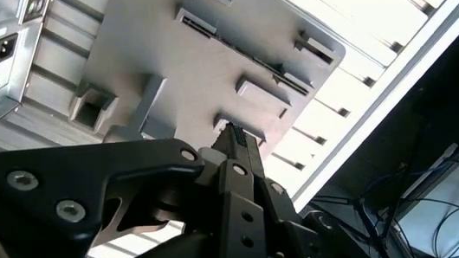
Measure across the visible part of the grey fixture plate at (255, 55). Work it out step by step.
Physical span ≈ 23.2 cm
Opposite edges: (97, 37), (329, 74)
Span in the image = √((329 − 97)² + (74 − 37)²) = 235 px
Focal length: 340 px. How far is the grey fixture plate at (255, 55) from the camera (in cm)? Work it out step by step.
Distance from the camera = focal length × physical span / span in the image = 340 × 23.2 / 235 = 33.6 cm
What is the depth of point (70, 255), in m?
0.073
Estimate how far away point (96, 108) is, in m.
0.352
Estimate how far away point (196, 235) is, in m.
0.091
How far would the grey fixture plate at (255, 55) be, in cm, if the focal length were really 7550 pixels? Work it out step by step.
Distance from the camera = focal length × physical span / span in the image = 7550 × 23.2 / 235 = 745.4 cm
